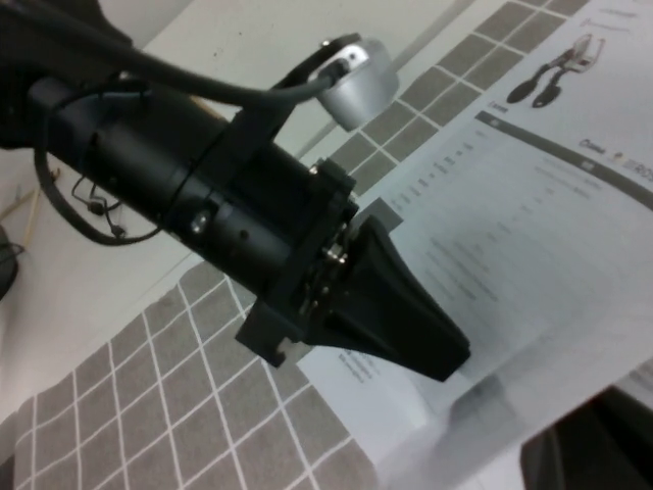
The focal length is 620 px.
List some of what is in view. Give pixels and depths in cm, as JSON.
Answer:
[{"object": "shadowed page", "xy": [480, 407], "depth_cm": 28.6}]

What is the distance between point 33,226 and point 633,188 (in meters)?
0.698

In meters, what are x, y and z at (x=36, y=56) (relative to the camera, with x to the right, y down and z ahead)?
(-0.107, -0.075, 0.231)

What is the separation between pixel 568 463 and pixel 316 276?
17.6 cm

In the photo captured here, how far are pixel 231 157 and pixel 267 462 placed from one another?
0.619ft

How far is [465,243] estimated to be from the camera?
34.7 centimetres

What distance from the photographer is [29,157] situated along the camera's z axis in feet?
3.161

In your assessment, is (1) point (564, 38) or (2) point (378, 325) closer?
(2) point (378, 325)

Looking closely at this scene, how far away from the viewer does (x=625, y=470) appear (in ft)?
0.279

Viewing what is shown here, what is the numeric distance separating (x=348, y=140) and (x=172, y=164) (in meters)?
0.275

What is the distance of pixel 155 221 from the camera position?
0.819 ft

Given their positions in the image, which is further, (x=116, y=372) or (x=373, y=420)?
(x=116, y=372)

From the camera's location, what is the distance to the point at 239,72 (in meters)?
0.709

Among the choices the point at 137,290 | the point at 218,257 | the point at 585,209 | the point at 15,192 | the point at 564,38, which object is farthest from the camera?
the point at 15,192

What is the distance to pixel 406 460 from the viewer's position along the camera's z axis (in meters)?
0.299

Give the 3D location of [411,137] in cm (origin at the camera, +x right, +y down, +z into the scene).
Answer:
(6.3, -8.8, 45.1)

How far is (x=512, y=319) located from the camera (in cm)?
30.1

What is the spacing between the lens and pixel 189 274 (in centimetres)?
51.1
